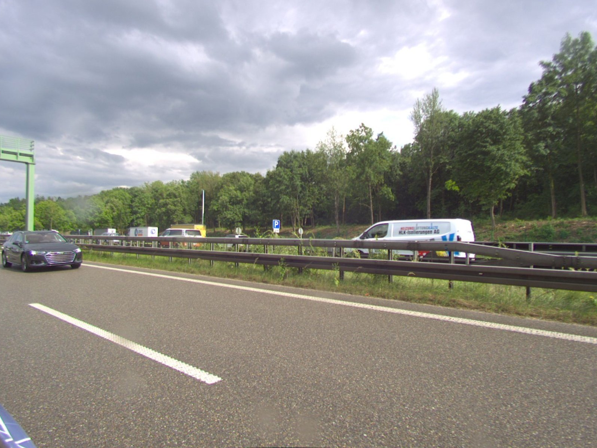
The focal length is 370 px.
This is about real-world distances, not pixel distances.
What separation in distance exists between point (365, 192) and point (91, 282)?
5293 cm

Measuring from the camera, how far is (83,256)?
1863 cm

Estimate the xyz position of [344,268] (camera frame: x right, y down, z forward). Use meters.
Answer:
(1.07, 1.02, 8.76)

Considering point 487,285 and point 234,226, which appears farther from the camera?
point 234,226

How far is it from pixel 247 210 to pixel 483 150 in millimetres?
48132

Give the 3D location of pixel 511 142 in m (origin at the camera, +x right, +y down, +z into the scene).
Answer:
(20.49, -7.59, 36.40)

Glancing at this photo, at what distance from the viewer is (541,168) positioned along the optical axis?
1802 inches

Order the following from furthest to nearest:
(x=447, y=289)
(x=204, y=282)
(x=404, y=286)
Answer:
1. (x=204, y=282)
2. (x=404, y=286)
3. (x=447, y=289)

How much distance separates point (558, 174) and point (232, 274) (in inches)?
1727

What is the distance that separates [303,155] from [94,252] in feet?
180

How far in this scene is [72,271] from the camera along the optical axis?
43.4 feet

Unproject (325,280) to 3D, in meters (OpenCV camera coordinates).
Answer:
(0.64, 1.31, 8.95)

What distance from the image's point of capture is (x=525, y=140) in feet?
123

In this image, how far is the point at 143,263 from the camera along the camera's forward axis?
1440 centimetres

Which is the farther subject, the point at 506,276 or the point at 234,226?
the point at 234,226

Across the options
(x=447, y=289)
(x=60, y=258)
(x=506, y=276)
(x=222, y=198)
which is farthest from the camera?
(x=222, y=198)

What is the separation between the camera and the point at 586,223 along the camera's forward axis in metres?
32.1

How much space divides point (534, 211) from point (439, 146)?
54.7 feet

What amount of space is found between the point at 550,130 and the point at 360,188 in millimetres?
21416

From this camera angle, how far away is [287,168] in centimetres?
7063

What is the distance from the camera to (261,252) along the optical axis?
11863 mm

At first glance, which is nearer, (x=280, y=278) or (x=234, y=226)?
(x=280, y=278)

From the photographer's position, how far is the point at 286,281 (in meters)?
9.72
